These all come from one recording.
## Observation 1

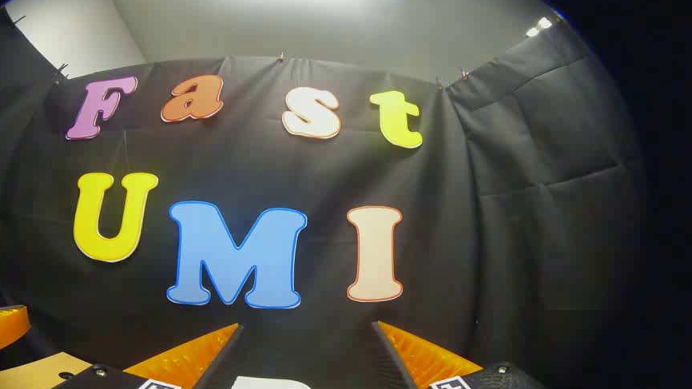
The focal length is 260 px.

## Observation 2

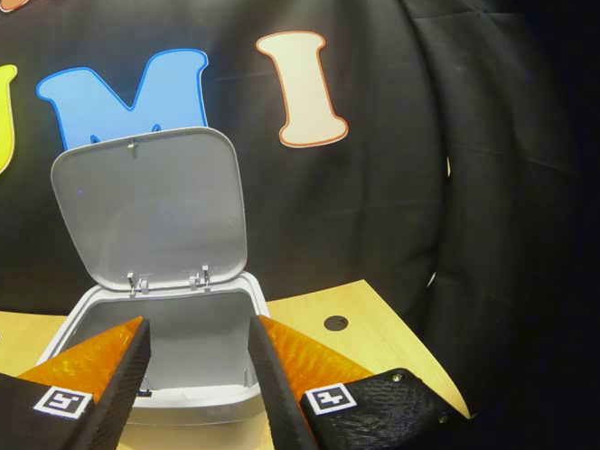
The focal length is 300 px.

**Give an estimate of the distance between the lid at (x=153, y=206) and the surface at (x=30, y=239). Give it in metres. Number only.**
0.460

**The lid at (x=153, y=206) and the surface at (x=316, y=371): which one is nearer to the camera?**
surface at (x=316, y=371)

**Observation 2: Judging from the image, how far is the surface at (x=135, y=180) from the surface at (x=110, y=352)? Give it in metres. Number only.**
0.191

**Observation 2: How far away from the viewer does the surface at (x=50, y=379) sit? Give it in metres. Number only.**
0.059

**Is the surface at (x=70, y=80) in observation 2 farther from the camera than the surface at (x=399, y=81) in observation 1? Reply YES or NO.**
NO

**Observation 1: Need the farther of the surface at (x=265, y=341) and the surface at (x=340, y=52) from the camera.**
surface at (x=340, y=52)

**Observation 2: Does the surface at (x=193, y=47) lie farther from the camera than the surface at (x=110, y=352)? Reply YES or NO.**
YES

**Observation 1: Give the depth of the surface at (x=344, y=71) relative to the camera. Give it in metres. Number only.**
0.858

